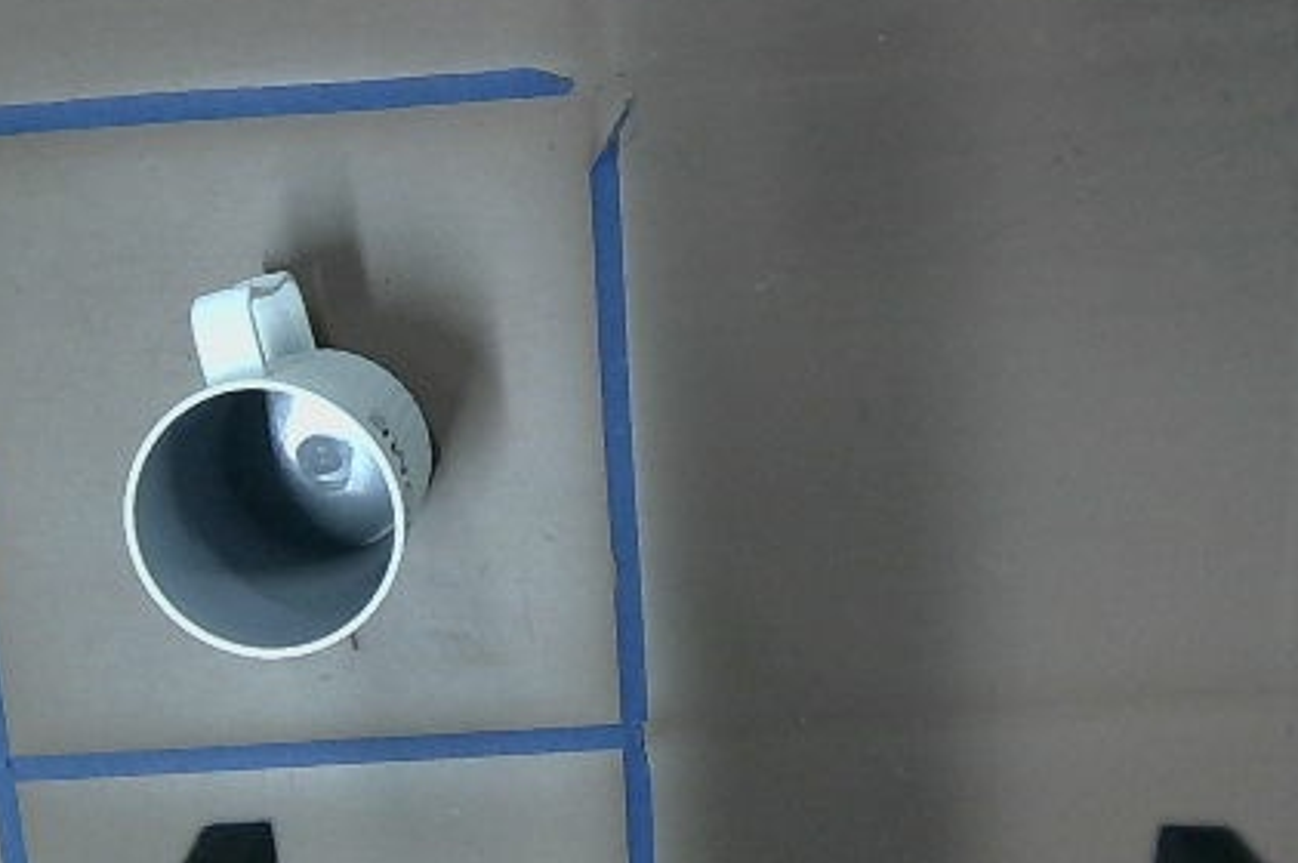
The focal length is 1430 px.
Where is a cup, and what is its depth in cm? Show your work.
Pixel: (282, 482)
Edge pixels: (214, 646), (329, 350)
Span in the image = sqrt((329 - 214)^2 + (646 - 350)^2) = 318 px
Physical span: about 10.4 cm
Distance from the camera = focal length * physical span / span in the image = 1430 * 10.4 / 318 = 46.8 cm
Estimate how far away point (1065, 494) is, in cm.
50.7
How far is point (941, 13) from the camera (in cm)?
47.7
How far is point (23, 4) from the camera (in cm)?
48.2
